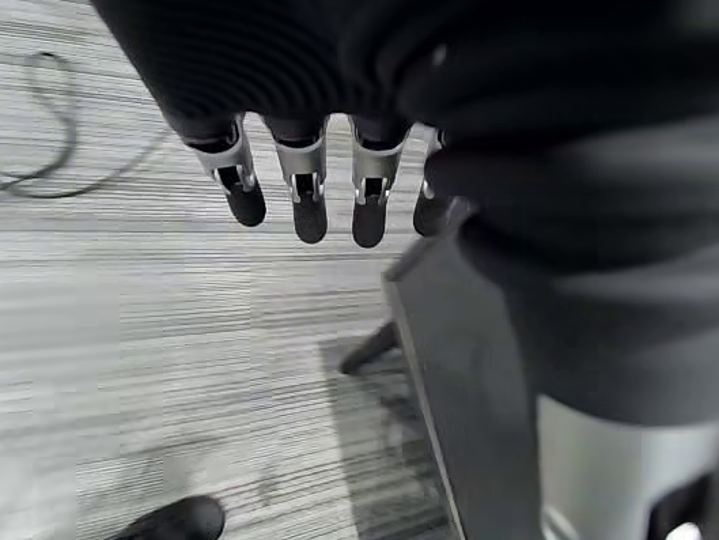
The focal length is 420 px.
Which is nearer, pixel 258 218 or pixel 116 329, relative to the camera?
pixel 258 218

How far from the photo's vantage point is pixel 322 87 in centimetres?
7.6

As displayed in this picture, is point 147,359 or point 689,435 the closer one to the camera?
point 689,435

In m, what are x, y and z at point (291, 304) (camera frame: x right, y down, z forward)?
(-0.106, 0.054, 0.655)

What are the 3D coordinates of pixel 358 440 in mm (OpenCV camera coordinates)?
(-2, 249, 611)

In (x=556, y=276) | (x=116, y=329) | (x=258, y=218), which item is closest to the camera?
(x=556, y=276)

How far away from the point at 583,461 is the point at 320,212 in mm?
129

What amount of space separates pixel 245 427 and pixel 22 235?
0.401m

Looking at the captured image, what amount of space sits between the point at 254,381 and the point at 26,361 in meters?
0.283

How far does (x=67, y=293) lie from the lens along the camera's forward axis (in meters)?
0.563

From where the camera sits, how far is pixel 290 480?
0.555m

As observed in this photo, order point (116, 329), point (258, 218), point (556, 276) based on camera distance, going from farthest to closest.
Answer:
point (116, 329) → point (258, 218) → point (556, 276)

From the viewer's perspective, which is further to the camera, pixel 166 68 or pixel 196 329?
pixel 196 329

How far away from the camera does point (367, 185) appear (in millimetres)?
164

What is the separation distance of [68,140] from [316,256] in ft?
1.346

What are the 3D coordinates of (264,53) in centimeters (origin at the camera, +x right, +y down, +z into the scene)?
(-1.5, -3.5, 6.9)

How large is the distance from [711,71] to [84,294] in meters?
0.665

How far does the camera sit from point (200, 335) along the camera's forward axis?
0.595 metres

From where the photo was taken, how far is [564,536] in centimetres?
8.3

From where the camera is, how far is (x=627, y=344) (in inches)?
2.39

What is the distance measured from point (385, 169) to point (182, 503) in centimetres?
52.4

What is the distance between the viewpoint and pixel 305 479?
0.562 m

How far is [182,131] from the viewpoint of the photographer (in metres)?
0.099
